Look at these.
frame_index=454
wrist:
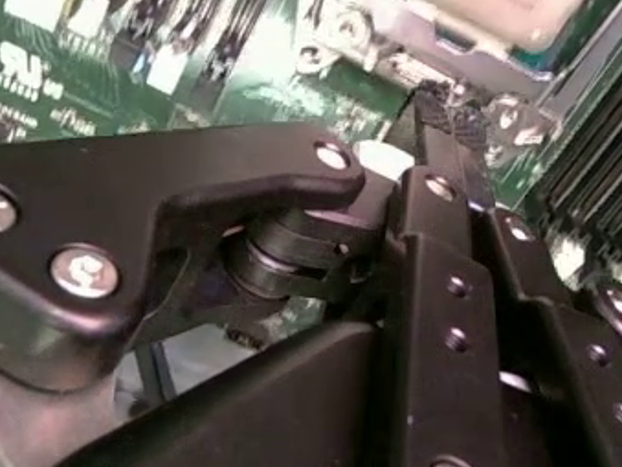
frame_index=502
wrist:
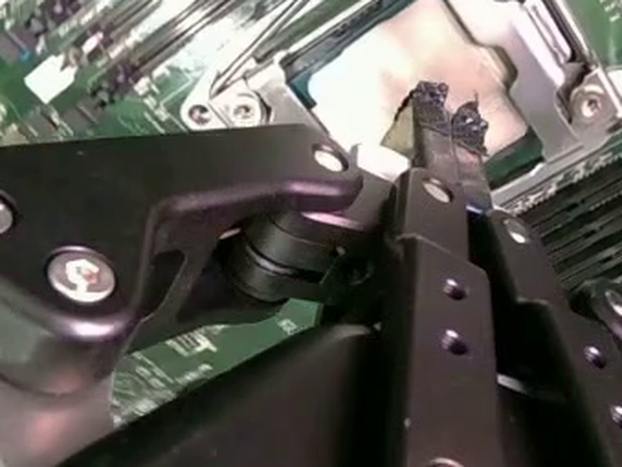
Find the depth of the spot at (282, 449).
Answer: 7 centimeters
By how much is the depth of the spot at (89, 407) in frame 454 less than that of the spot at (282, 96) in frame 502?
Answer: 10 centimeters
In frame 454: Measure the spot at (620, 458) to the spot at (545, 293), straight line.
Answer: 4 centimeters
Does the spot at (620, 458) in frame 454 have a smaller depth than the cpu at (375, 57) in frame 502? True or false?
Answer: true
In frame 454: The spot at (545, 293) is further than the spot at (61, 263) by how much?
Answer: 4 centimeters
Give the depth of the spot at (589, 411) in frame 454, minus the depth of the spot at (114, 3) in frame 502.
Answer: -9 centimeters
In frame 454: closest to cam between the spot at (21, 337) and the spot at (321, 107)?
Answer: the spot at (21, 337)
